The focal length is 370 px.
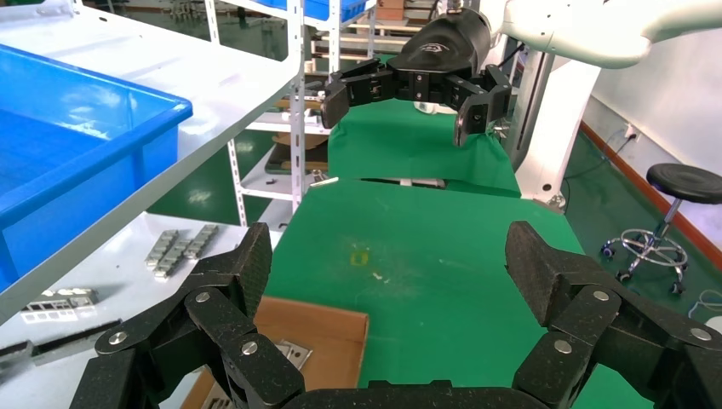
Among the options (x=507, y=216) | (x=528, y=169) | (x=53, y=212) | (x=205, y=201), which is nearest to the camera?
(x=53, y=212)

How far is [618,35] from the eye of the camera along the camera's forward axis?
482 mm

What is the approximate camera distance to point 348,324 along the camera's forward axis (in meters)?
0.520

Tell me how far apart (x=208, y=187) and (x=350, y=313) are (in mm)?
2073

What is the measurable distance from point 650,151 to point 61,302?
131.82 inches

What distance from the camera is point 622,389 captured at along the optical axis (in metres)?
0.496

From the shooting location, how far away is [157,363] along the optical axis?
9.7cm

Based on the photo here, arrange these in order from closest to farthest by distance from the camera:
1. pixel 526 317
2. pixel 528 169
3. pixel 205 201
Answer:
pixel 526 317, pixel 528 169, pixel 205 201

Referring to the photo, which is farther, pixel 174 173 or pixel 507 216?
pixel 507 216

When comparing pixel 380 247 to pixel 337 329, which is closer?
pixel 337 329

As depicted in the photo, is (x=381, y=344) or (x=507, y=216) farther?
(x=507, y=216)

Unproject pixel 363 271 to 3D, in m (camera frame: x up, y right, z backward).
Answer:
(-0.110, 0.002, -0.658)

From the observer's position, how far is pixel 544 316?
126mm

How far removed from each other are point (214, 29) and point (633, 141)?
3.033 metres

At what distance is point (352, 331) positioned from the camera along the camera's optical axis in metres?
0.524

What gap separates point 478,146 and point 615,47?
83.0cm

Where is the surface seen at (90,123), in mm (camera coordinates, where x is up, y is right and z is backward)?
(93, -296, -401)

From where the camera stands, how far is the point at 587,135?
347.9cm

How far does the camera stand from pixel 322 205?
0.821m

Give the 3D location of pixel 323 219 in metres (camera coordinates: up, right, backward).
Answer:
(-0.022, -0.081, -0.781)

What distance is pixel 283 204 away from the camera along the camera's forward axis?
2.057 meters

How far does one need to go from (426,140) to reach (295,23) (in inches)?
31.95

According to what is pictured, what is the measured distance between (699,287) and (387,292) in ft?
7.138
